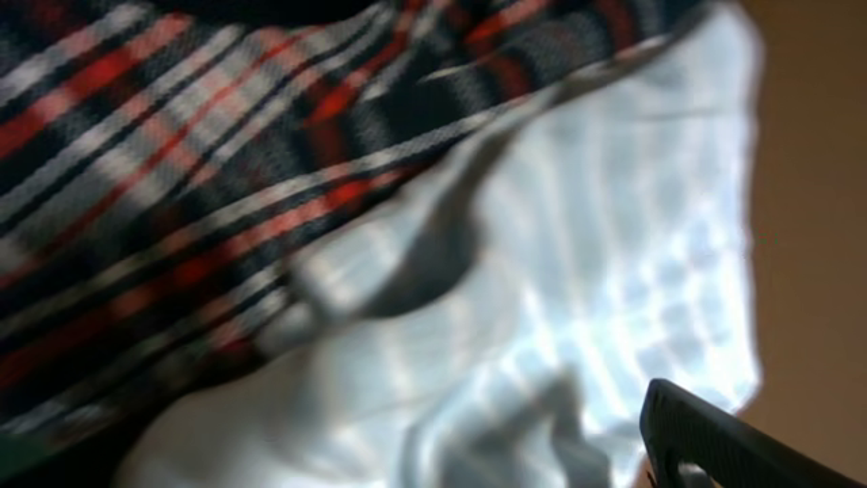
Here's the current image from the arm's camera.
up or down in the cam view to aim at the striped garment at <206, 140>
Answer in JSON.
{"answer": "up"}
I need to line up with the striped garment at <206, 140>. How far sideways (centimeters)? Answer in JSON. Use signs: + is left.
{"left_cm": 5.4}
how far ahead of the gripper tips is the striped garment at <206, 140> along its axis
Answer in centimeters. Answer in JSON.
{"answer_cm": 3.4}
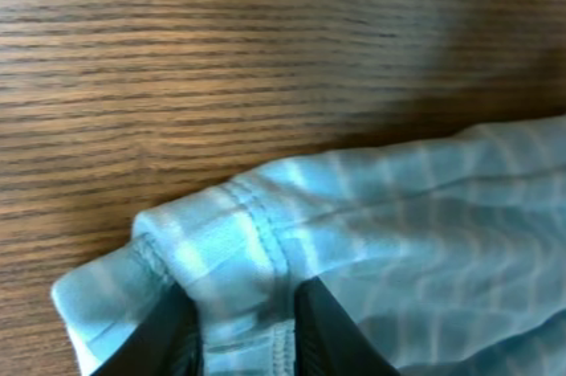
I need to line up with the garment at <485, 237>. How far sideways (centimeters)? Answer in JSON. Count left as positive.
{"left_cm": -6.2}
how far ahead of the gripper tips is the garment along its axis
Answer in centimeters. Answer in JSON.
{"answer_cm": 1.9}
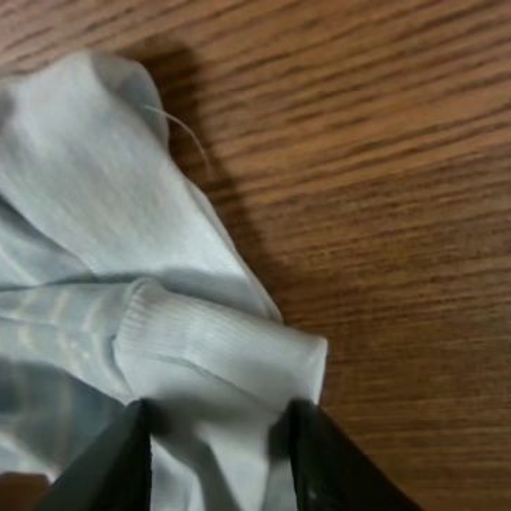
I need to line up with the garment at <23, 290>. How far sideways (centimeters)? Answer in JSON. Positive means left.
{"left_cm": 4.8}
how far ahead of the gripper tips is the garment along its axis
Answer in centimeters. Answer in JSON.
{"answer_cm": 2.1}
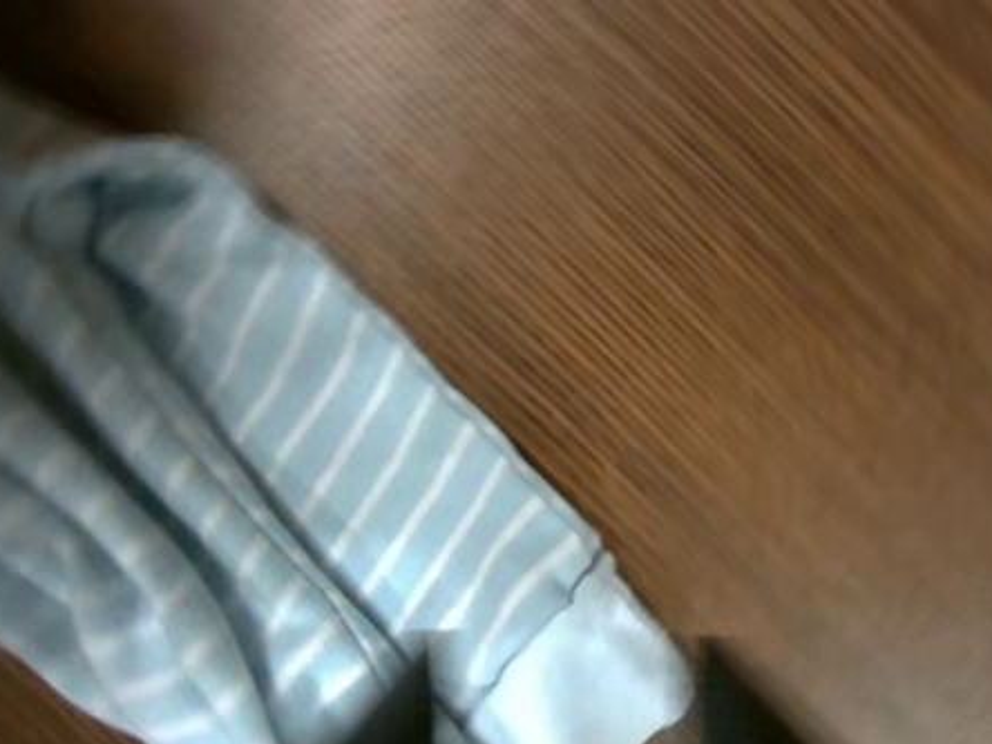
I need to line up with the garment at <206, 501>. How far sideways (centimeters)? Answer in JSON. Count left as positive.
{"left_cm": 7.7}
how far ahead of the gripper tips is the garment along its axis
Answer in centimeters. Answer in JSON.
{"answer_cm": 5.1}
